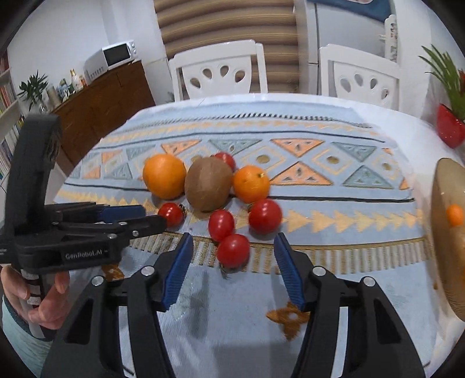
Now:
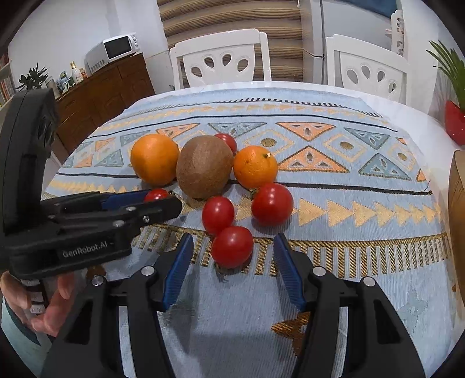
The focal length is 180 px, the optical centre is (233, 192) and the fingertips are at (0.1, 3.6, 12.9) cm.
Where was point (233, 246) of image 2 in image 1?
[234, 250]
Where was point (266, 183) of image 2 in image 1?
[260, 199]
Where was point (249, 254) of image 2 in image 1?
[247, 256]
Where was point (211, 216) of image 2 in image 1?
[215, 225]
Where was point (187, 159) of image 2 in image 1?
[194, 179]
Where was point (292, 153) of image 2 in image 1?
[284, 169]
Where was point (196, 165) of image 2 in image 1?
[202, 184]
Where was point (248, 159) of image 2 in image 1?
[245, 178]
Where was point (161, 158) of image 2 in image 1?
[170, 176]
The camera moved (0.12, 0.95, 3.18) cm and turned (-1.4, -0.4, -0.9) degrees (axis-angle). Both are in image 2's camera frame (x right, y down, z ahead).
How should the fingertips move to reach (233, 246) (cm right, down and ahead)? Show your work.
Match in image 1: (234, 250)
Lens distortion: small
With the camera's turn undone = (234, 250) rotated by (1.4, 0.4, 0.9) degrees = (234, 245)
Disparity in x = 234 - 233 = 1 px, too small to triangulate
Estimated depth ~ 11.2 cm
Right of the camera = (x - centre x) * depth / focal length = (233 - 233) * 11.2 / 180 = 0.0 cm
Down from the camera = (y - centre y) * depth / focal length = (246 - 192) * 11.2 / 180 = 3.4 cm
Offset = (right, down, depth) - fingertips = (0.0, 3.4, 11.2) - (0.1, 3.6, 12.9) = (-0.1, -0.2, -1.7) cm
Is that point where the fingertips would close? yes
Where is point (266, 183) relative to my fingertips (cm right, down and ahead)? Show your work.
Match in image 1: (260, 199)
Lens distortion: small
With the camera's turn undone = (260, 199) rotated by (1.4, 0.4, 0.9) degrees = (261, 195)
Disparity in y = 195 - 183 = 12 px
Pixels from centre = 195 - 192 = 3 px
Depth = (focal length * move down - pixels from centre * move ahead) / disparity = (180 * 0.95 - 3 * 3.18) / 12 = (171 - 9.54) / 12 = 161.46 / 12 = 13.5 cm
Right of the camera = (x - centre x) * depth / focal length = (266 - 233) * 13.5 / 180 = 2.5 cm
Down from the camera = (y - centre y) * depth / focal length = (183 - 192) * 13.5 / 180 = -0.7 cm
Offset = (right, down, depth) - fingertips = (2.5, -0.7, 13.5) - (0.1, 3.6, 12.9) = (2.4, -4.3, 0.6) cm
Is that point where the fingertips would close? no
